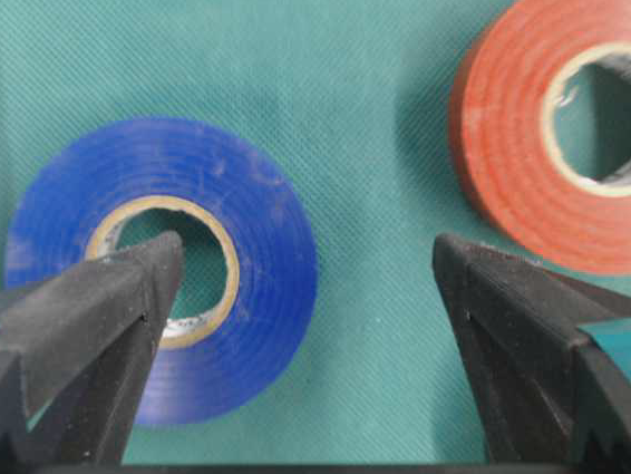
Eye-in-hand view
how far past the spot at pixel (20, 297) is the spot at pixel (288, 419), depth-wise
In inches, please. Round it. 3 in.
3.5 in — is the spot at pixel (569, 226) closer than that to the camera? No.
At what distance from the camera does the spot at pixel (88, 263) appear, in inches? Round it. 5 in.
Let me know the depth of the spot at pixel (347, 99). In inches, please. Round it. 8 in.
the spot at pixel (124, 365) further than 2.9 in from cam Yes.
Where along the depth axis is the spot at pixel (132, 388), counting from the camera, in inches? Round it. 5 in.
